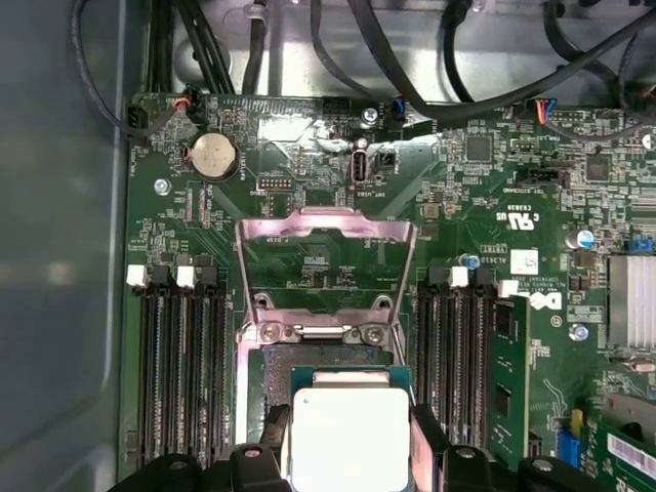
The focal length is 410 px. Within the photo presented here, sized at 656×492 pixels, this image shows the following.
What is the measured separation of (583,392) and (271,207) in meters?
0.17

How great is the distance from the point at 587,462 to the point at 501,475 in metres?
0.10

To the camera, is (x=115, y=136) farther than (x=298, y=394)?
Yes

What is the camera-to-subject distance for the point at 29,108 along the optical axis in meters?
0.12

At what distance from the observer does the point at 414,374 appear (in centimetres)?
18.6

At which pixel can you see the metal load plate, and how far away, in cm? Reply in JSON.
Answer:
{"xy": [326, 219], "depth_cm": 18.6}

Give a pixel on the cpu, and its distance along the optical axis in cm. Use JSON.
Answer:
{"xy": [349, 436], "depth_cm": 14.7}

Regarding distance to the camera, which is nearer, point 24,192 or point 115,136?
point 24,192

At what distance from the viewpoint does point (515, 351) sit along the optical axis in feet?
0.54

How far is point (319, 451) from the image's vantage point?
5.86 inches

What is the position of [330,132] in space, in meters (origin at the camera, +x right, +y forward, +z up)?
(0.002, 0.189, 0.055)

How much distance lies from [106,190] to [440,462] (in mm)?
163

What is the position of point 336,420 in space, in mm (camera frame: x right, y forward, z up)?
(4, 148, -62)

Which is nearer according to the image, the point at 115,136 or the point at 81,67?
the point at 81,67

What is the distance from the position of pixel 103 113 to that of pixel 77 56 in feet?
0.07

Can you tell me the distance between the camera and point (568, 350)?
0.624 ft

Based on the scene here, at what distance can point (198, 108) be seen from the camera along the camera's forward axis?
0.576ft

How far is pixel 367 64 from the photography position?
204 mm

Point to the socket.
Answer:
[330, 359]

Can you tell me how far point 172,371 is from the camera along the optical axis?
0.18m
